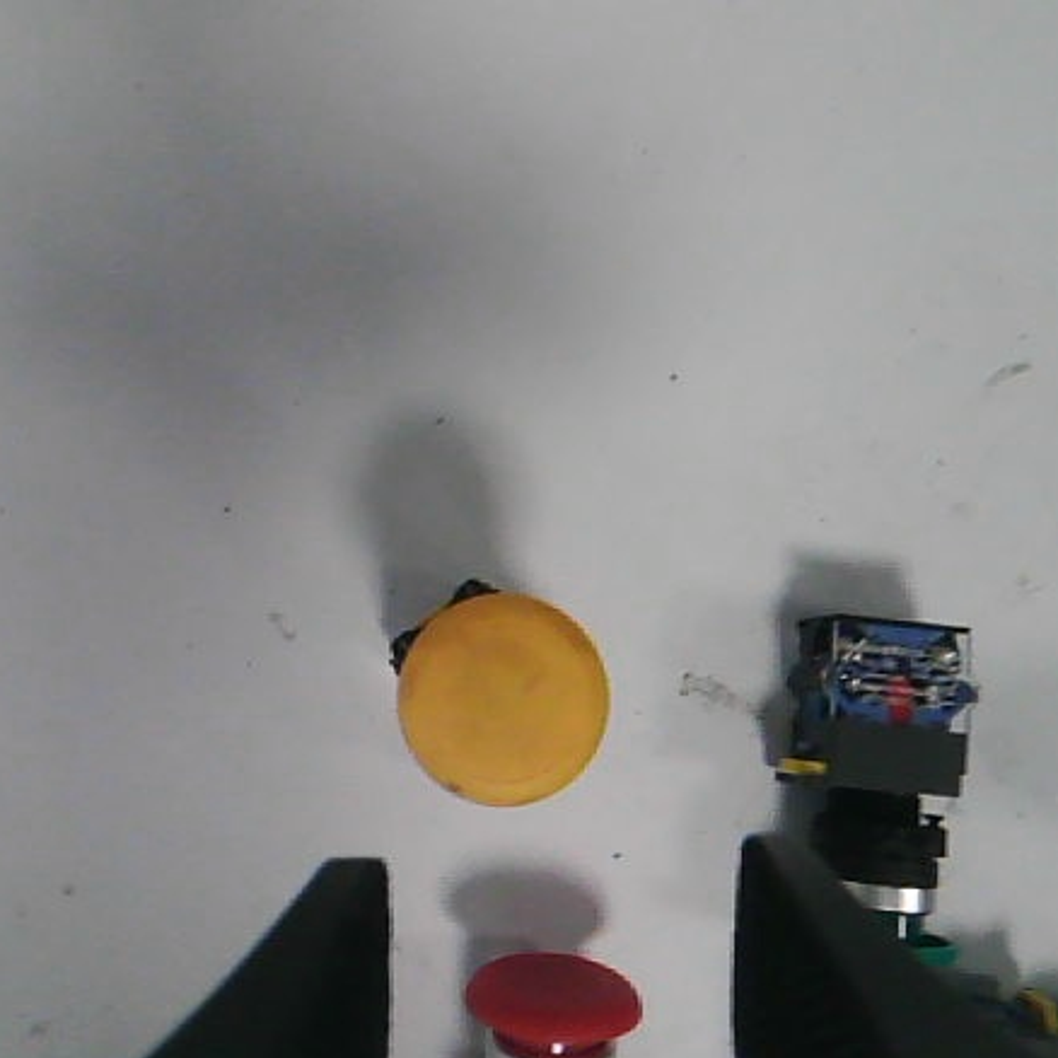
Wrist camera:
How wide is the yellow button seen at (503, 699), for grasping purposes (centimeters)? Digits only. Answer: 4.0
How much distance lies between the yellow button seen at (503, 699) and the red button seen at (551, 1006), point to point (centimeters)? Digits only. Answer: 8.6
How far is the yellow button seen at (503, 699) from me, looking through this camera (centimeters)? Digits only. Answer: 21.2
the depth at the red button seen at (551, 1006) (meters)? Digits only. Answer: 0.257
